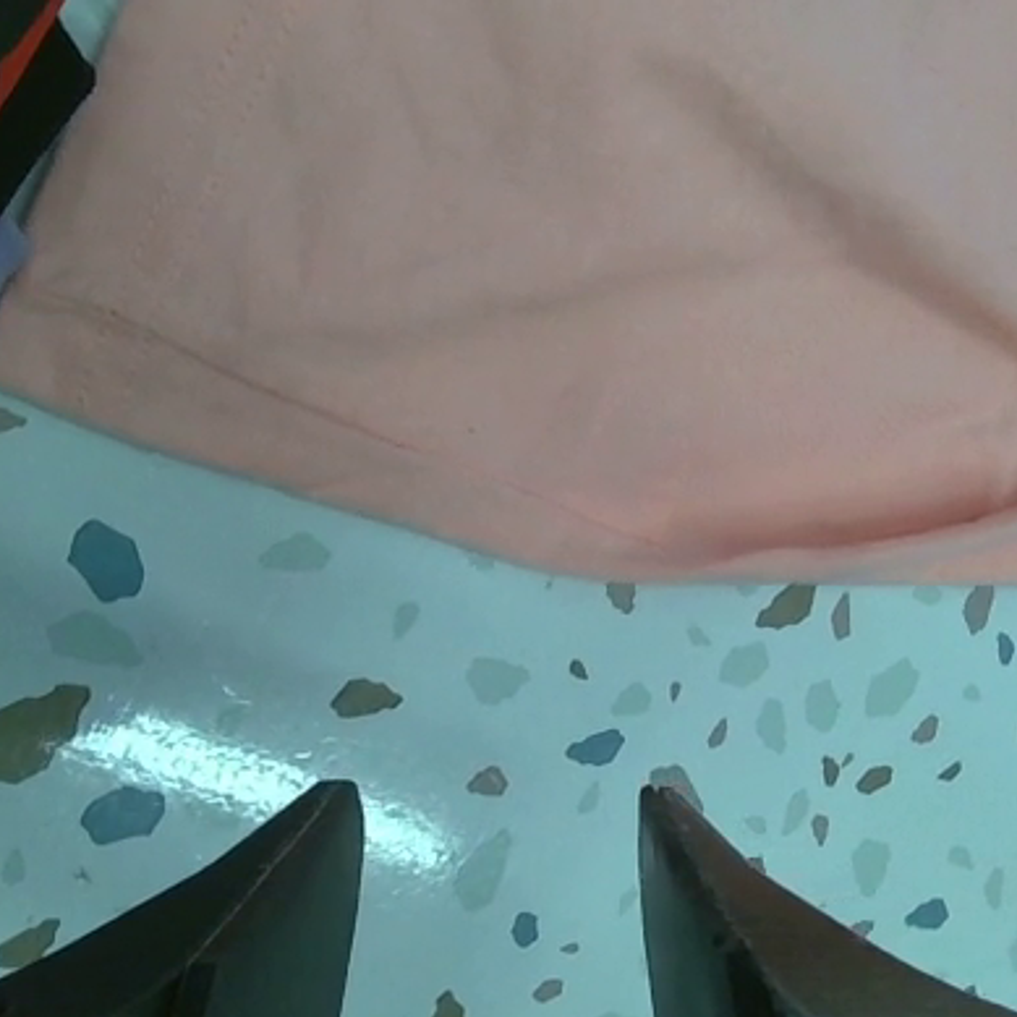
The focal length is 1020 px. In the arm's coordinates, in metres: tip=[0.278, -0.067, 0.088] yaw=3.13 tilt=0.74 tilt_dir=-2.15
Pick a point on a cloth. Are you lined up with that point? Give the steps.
Cloth: at (626, 288)
Spot straight below the gripper: (343, 669)
Gap right in the picture: about 0.066 m
Gap up in the picture: about 0.081 m
Picture right, in the arm's axes = (cos(yaw), sin(yaw)) = (cos(3.13), sin(3.13)) = (-1.000, 0.012)
Picture up, in the arm's axes = (-sin(yaw), cos(yaw)) = (-0.012, -1.000)
Move = gap right * picture right + gap up * picture up = 0.066 * (-1.000, 0.012) + 0.081 * (-0.012, -1.000) = (-0.067, -0.080) m
New position = tip + move = (0.278, -0.067) + (-0.067, -0.080) = (0.211, -0.147) m
Distance to move = sqrt((-0.067)^2 + (-0.080)^2) = 0.104 m
Lined up (within 0.02 m)? 0.104 >= 0.02, so no
